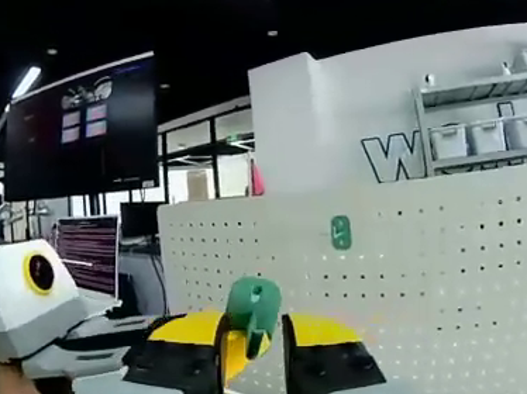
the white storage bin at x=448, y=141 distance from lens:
179.5 cm
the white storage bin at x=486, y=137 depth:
163.7 cm
